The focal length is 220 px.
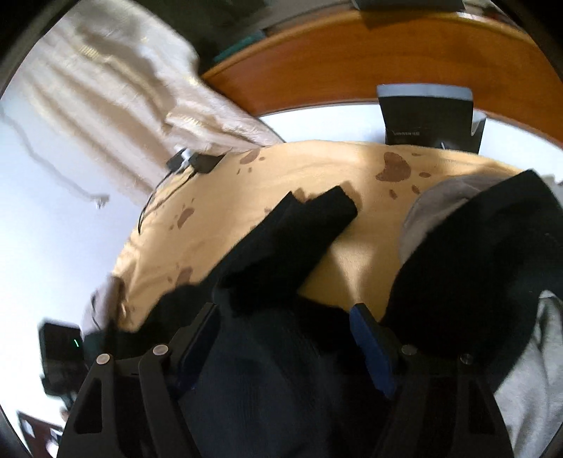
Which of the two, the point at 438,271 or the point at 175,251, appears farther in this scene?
the point at 175,251

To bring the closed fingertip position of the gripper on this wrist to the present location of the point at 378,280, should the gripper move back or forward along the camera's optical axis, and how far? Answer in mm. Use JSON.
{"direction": "forward", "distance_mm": 31}

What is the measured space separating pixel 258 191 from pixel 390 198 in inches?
6.57

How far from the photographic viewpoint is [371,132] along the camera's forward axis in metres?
0.23

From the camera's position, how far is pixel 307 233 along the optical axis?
179 mm

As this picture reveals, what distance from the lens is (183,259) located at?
0.965 feet

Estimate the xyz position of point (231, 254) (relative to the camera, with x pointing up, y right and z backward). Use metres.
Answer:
(-0.006, -0.056, -0.223)

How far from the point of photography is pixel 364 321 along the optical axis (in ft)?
0.29

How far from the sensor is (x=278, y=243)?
174 millimetres

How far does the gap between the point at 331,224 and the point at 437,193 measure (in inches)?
3.78

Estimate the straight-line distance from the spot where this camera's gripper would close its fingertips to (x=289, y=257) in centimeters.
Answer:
5.1

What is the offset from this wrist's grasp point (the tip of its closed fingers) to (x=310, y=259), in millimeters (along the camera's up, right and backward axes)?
(28, 20, -49)

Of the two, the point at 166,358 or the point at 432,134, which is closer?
the point at 166,358

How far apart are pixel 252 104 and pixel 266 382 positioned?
14.02 inches

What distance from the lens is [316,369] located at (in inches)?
4.64

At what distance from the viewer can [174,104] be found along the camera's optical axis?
0.28m

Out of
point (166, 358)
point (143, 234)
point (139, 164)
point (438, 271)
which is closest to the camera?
point (166, 358)

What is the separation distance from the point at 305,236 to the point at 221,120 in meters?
0.26

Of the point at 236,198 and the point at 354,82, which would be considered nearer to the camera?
the point at 354,82

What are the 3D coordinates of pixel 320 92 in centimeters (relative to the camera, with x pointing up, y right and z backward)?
(19.1, 4.4, -21.3)

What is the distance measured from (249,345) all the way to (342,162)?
0.22 meters

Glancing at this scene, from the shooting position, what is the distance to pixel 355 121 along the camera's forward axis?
23.1 cm

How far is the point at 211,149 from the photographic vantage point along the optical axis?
0.33m

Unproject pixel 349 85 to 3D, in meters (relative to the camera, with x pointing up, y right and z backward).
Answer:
(0.182, 0.073, -0.184)

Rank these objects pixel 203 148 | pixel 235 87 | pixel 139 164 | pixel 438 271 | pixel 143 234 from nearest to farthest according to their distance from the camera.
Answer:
1. pixel 438 271
2. pixel 235 87
3. pixel 203 148
4. pixel 143 234
5. pixel 139 164

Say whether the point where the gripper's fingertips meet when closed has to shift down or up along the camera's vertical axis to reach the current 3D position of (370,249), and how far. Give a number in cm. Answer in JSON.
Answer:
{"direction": "up", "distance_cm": 3.5}

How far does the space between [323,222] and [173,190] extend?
0.40m
